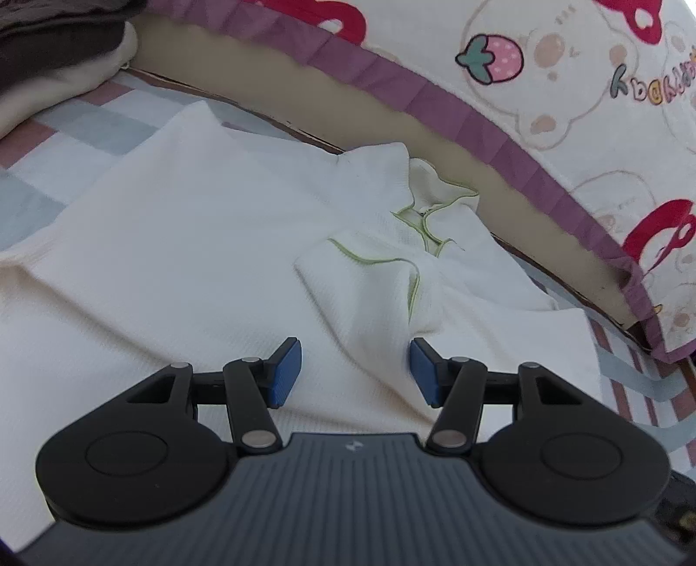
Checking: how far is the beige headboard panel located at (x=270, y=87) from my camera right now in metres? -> 0.318
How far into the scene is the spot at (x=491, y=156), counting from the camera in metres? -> 0.361
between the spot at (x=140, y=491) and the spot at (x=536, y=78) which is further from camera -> spot at (x=536, y=78)
